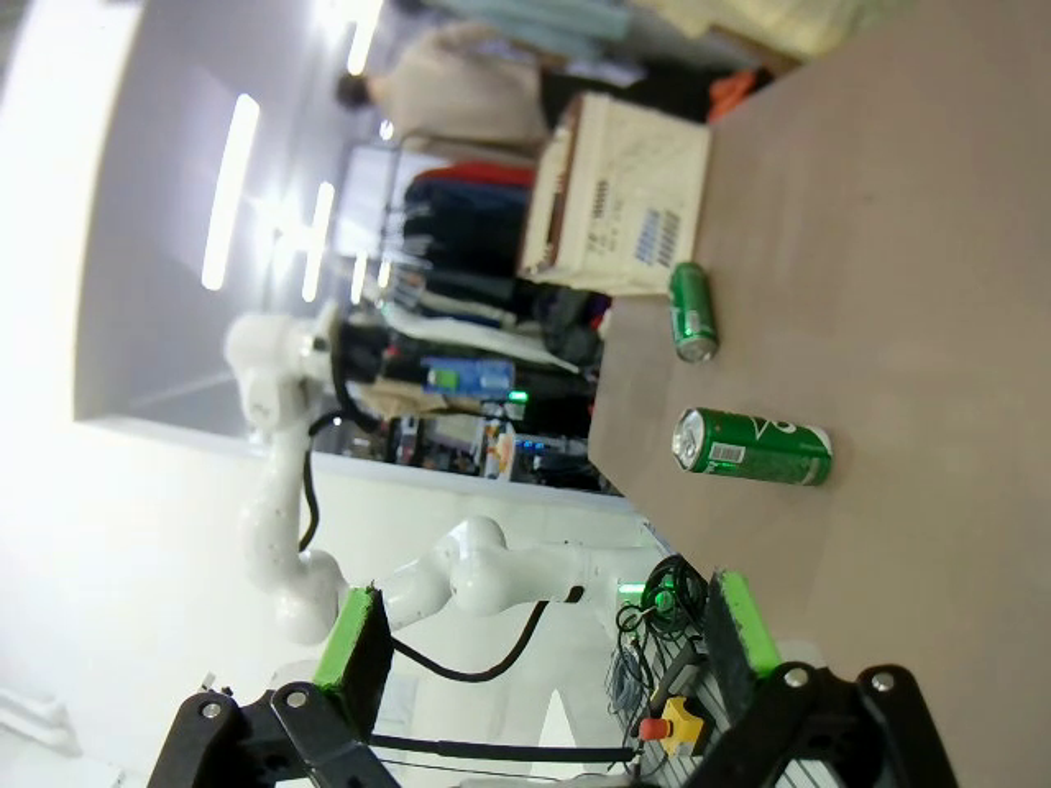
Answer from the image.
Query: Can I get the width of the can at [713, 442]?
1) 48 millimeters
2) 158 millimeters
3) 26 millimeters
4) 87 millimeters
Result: 1
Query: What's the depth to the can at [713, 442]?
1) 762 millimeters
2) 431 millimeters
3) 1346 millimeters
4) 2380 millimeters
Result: 2
